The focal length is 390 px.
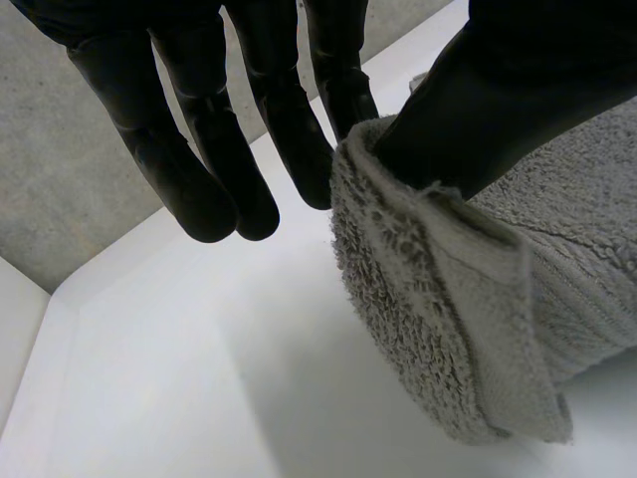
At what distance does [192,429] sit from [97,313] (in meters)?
0.268

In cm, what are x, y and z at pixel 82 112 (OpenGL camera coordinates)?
(-32.7, 18.0, -53.3)

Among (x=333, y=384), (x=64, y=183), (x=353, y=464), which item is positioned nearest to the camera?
(x=353, y=464)

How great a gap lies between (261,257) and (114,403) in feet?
0.533

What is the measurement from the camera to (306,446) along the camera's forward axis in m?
0.195

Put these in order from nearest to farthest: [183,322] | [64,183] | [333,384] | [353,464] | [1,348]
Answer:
[353,464] < [333,384] < [183,322] < [1,348] < [64,183]

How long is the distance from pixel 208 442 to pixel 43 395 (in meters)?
0.239

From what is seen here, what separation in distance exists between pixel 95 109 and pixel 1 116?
108 millimetres

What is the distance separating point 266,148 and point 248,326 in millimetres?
353

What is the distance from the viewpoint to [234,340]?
286mm

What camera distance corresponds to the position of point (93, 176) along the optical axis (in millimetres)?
566

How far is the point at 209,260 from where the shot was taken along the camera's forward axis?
0.399m

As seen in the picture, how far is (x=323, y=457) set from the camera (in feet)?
0.612

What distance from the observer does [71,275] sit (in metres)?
0.594

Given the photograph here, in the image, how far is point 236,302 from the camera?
321 mm

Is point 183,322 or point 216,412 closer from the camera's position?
point 216,412

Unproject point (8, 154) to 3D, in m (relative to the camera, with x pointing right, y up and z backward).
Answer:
(-0.415, 0.117, -0.516)

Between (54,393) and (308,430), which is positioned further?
(54,393)

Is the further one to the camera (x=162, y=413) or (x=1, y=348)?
(x=1, y=348)

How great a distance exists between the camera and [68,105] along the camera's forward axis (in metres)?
0.524

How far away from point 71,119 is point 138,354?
1.237 ft

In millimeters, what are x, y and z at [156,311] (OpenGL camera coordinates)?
(-157, -67, -377)

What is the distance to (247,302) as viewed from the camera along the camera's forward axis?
12.31 inches
